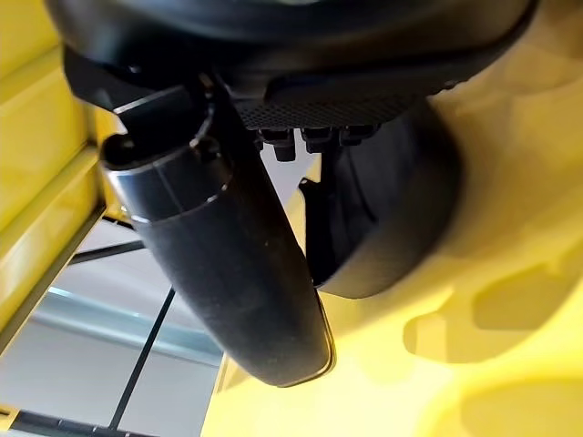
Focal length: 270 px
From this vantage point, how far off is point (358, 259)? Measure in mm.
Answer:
178 millimeters
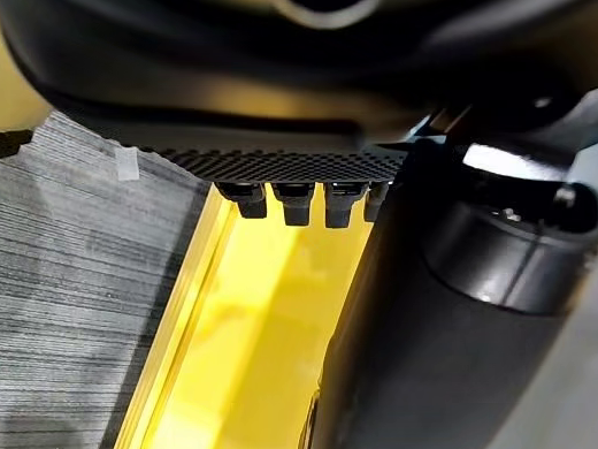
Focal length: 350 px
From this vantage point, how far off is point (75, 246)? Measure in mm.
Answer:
458 millimeters
